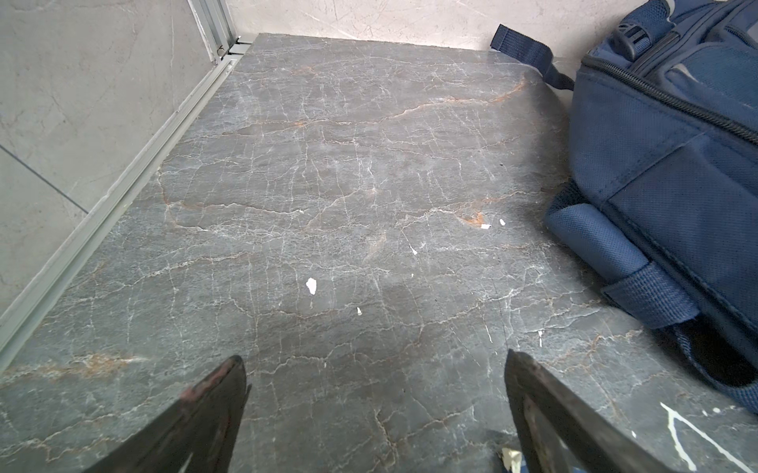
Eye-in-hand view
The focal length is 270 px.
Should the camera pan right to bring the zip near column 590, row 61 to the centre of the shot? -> yes
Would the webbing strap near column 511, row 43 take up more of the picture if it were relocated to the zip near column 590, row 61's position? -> yes
